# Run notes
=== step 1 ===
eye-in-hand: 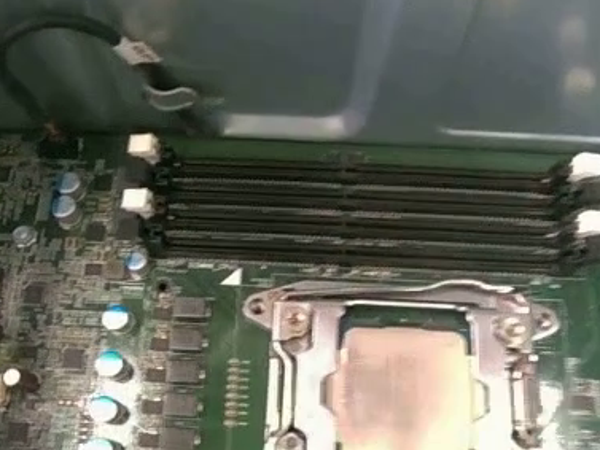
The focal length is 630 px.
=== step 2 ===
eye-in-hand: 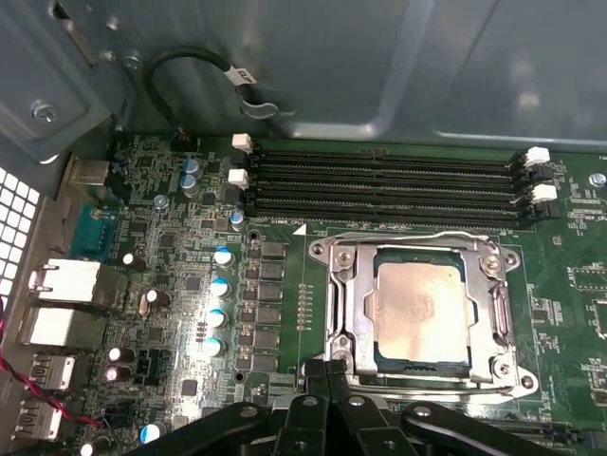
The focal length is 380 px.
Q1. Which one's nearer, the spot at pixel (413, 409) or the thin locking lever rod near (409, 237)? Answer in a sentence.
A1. Depth-wise, of the spot at pixel (413, 409) and the thin locking lever rod near (409, 237), the nearer is the spot at pixel (413, 409).

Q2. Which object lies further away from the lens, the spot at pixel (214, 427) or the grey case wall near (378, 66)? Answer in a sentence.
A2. As for the spot at pixel (214, 427) and the grey case wall near (378, 66), the farther away is the grey case wall near (378, 66).

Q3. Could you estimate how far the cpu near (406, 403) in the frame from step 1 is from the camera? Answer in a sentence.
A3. The cpu near (406, 403) in the frame from step 1 lies at roughly 189 mm from the camera.

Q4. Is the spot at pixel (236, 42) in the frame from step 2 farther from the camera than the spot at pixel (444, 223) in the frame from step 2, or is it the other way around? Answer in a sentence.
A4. For the spot at pixel (236, 42) in the frame from step 2 versus the spot at pixel (444, 223) in the frame from step 2, the deeper object is the spot at pixel (444, 223) in the frame from step 2.

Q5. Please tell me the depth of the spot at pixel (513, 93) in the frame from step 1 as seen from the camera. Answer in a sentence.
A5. The depth of the spot at pixel (513, 93) in the frame from step 1 is 205 mm.

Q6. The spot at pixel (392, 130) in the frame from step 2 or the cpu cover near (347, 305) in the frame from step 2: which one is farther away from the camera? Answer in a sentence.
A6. Of the spot at pixel (392, 130) in the frame from step 2 and the cpu cover near (347, 305) in the frame from step 2, the more distant from the viewpoint is the spot at pixel (392, 130) in the frame from step 2.

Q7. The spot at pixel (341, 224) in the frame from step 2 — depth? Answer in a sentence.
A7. Relative to the camera, the spot at pixel (341, 224) in the frame from step 2 sits at a depth of 189 mm.

